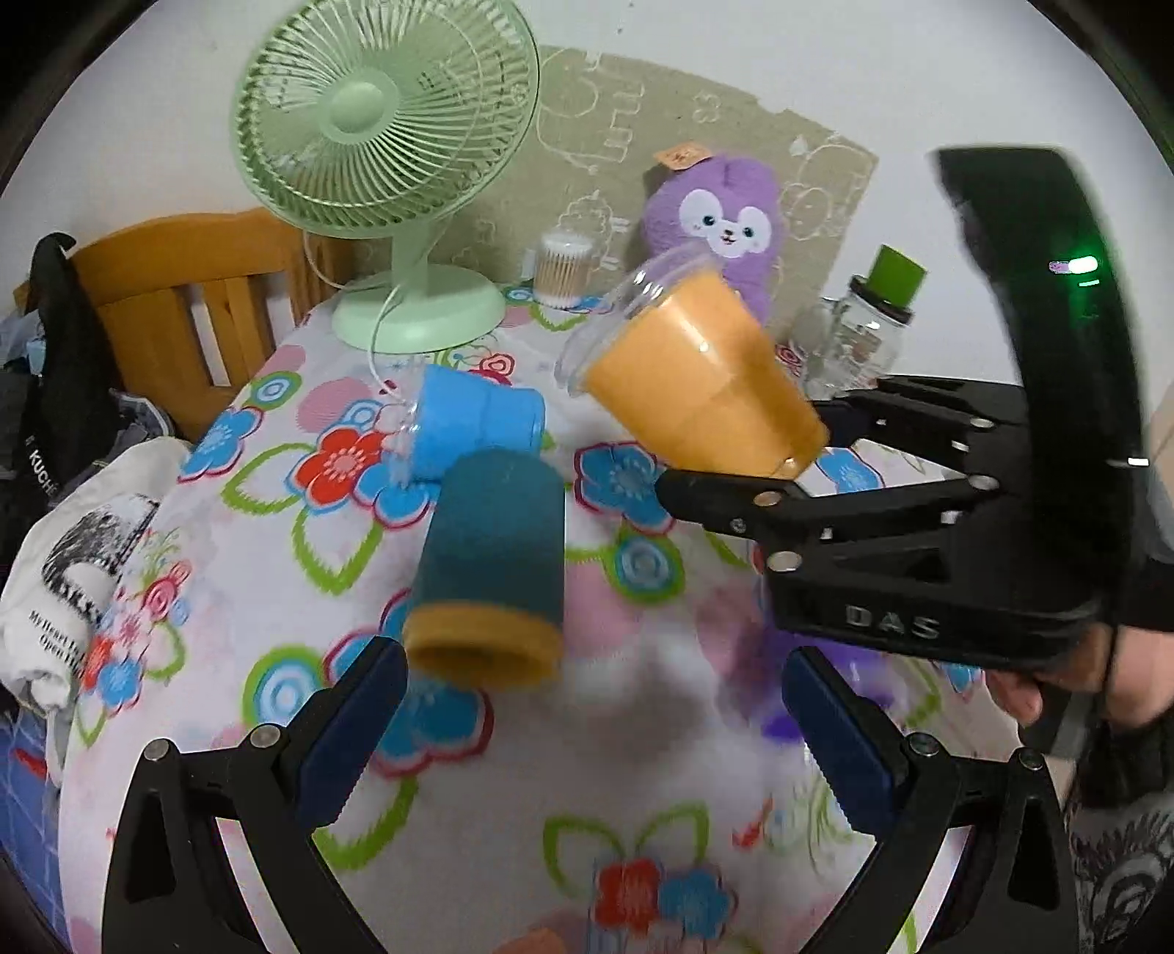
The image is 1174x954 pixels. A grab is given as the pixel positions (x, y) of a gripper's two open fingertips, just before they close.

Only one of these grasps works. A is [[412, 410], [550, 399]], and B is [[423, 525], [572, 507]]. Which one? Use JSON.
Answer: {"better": "B", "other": "slips"}

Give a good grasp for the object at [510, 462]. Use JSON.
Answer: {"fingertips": [[411, 536], [583, 517]]}

